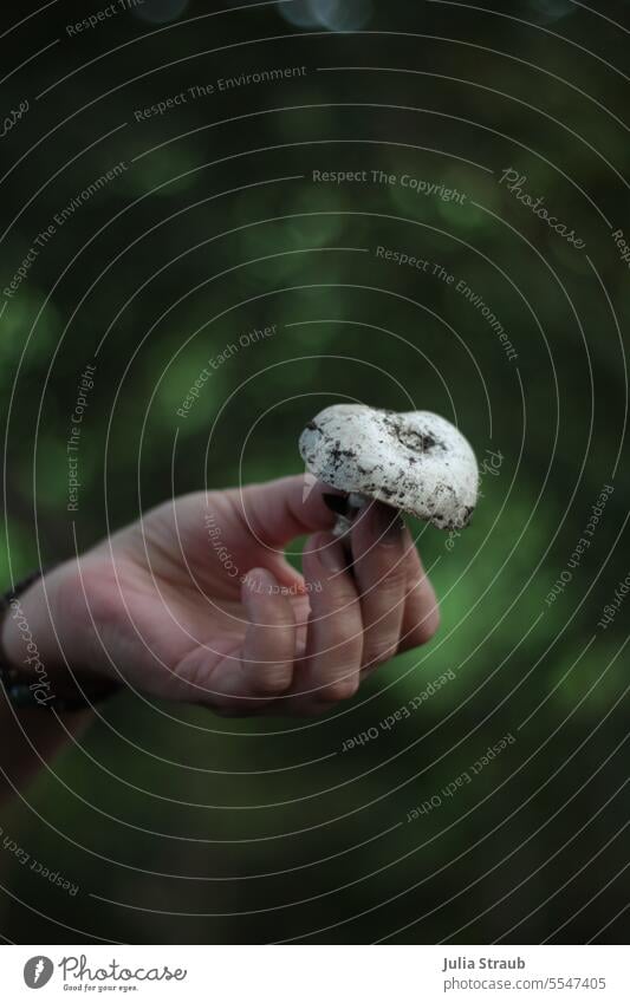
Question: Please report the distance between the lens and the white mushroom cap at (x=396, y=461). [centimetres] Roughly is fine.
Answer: 50

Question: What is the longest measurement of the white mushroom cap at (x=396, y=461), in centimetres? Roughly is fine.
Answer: 7

